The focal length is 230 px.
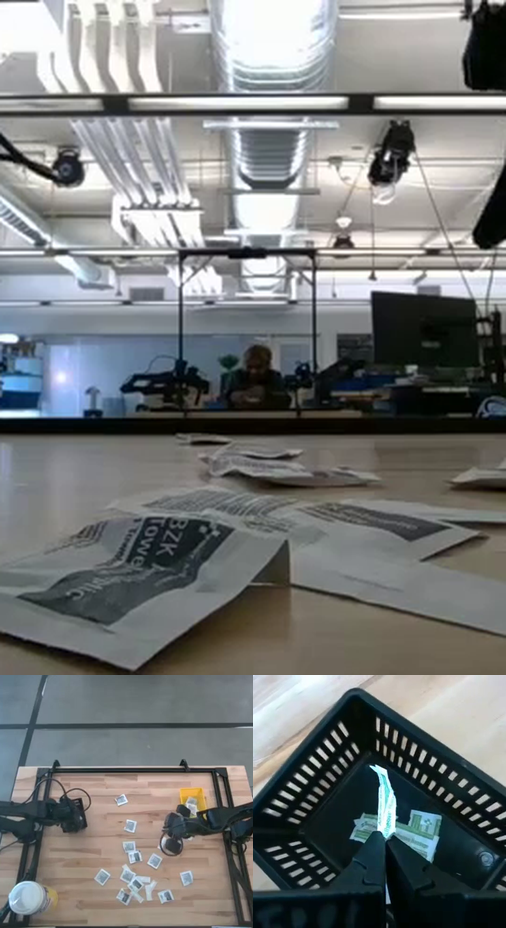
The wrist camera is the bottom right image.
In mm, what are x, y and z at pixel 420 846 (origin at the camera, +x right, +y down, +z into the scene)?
(28, 31, 160)

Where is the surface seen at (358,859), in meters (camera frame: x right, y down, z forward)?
(-0.007, 0.020, 0.077)

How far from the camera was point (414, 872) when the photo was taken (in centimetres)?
6.9

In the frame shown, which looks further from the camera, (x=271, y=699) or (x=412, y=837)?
(x=271, y=699)

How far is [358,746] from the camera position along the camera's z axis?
0.17 metres

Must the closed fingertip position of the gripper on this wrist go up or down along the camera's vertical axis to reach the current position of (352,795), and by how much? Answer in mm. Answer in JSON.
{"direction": "up", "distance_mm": 25}

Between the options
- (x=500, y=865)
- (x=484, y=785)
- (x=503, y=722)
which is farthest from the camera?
(x=503, y=722)

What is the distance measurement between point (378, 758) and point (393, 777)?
0.02 metres

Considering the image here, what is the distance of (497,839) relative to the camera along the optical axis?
0.15 meters

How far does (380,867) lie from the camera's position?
0.07 m

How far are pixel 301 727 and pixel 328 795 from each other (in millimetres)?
68

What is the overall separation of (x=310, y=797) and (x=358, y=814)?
0.122 ft

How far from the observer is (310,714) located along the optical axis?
0.19m

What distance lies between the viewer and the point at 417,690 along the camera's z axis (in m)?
0.19

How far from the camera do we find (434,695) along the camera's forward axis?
0.609ft

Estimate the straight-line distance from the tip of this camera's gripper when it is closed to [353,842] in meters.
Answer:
0.06

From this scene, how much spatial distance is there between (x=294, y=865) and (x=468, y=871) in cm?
11.4

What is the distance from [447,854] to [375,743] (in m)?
0.09

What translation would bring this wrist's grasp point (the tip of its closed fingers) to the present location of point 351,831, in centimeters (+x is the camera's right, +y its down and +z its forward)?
(-2.5, 0.2, 5.8)

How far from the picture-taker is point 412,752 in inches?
6.03

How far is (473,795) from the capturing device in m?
0.13

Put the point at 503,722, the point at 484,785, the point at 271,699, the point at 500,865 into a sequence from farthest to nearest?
the point at 271,699 → the point at 503,722 → the point at 500,865 → the point at 484,785

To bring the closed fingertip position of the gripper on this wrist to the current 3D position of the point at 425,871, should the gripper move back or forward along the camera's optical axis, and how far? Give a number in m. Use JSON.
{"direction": "back", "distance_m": 0.040}

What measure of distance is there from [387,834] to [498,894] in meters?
0.07

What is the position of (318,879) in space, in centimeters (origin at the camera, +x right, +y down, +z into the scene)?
(-3.9, 4.9, 13.9)

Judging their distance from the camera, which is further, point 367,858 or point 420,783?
point 420,783
